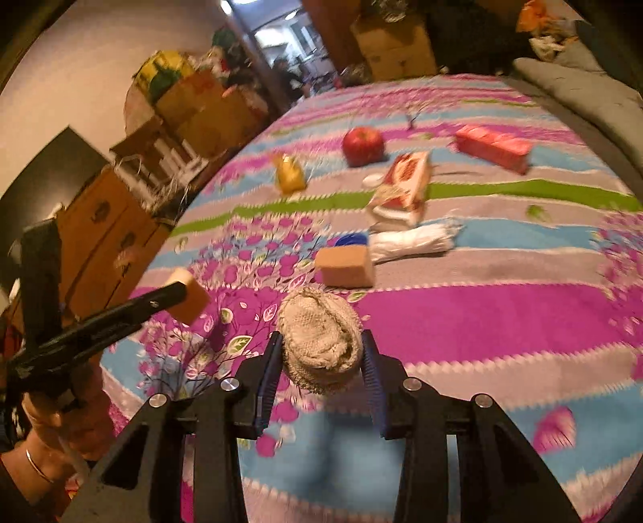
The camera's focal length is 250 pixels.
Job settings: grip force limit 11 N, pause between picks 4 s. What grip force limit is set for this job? The grip force limit is 11 N.
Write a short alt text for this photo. Gripper jaws holding a bundled beige cloth above a striped bedspread dotted with small objects.
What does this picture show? A black gripper holds a balled-up beige cloth over a bed with a colourful striped, floral cover, where several small items are scattered.
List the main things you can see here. There is a black gripper, a balled beige cloth, a red apple-like object, a yellow object, a red and white packet, a red box-shaped packet, a white crumpled item, tan blocks, a striped bedspread, cardboard boxes and a person's hand.
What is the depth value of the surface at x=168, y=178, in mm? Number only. 1235
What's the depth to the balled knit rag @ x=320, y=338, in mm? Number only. 111
